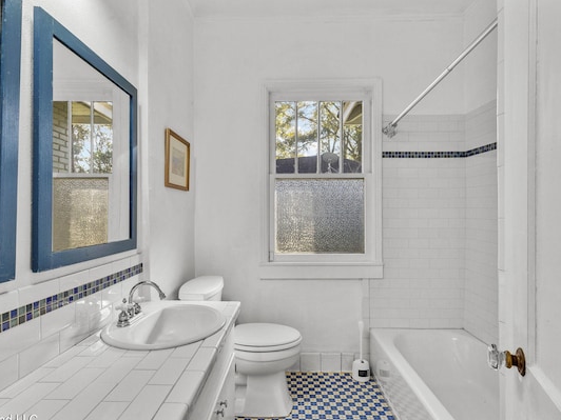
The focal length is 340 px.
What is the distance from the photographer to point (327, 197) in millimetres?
2627

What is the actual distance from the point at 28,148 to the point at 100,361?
2.26 ft

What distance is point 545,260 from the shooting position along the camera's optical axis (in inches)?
25.4

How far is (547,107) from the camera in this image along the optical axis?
25.1 inches

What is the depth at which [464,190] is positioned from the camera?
2.52m

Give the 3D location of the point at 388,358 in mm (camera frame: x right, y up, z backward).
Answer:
(657, -905, -2080)

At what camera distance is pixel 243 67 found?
259 centimetres

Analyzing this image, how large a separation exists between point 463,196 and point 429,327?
3.28 ft

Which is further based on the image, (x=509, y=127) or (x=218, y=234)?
(x=218, y=234)

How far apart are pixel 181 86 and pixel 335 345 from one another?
84.1 inches

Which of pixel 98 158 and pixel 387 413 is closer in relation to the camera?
pixel 98 158

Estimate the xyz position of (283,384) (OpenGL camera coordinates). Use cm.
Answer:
(2, -108, -211)

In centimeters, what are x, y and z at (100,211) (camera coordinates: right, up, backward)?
(-74, 0, -143)

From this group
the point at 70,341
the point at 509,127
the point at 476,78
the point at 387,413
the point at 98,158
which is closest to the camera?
the point at 509,127

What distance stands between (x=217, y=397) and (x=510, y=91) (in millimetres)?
1310

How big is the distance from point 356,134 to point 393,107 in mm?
321

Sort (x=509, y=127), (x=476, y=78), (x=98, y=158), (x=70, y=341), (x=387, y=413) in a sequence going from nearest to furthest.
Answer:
(x=509, y=127) < (x=70, y=341) < (x=98, y=158) < (x=387, y=413) < (x=476, y=78)

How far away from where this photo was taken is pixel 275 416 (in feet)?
6.53

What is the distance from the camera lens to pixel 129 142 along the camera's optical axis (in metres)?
1.68

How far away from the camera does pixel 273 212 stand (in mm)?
2623

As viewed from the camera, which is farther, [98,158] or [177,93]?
[177,93]

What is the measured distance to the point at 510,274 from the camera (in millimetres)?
789

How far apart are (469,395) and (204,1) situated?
3.14 meters
